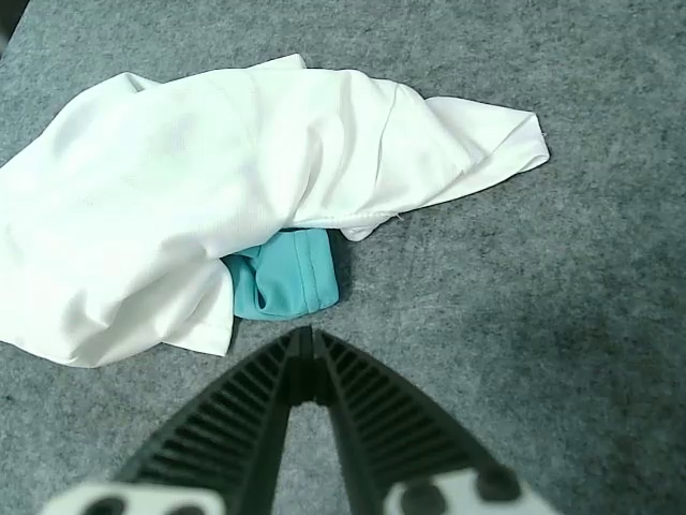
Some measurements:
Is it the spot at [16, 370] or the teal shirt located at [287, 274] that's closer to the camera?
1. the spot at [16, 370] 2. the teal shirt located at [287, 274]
2.
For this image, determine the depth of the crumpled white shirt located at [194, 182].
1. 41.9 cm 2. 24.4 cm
2.
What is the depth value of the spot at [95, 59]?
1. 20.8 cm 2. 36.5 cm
2.
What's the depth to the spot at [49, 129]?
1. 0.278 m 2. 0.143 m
1.
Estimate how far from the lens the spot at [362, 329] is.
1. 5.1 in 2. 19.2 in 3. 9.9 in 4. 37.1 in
3.
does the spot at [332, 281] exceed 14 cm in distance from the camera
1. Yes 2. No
1.
